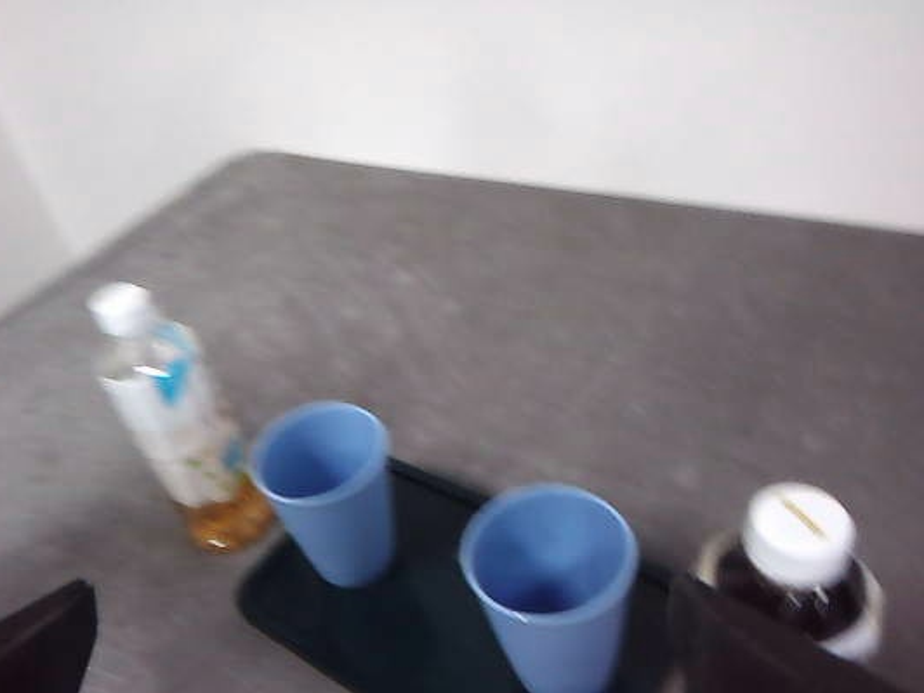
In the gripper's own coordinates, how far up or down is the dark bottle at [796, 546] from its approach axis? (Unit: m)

down by 0.066 m

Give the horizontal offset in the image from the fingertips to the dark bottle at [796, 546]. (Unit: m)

right by 0.139 m

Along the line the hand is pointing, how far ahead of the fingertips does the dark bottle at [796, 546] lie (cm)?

12.8 cm

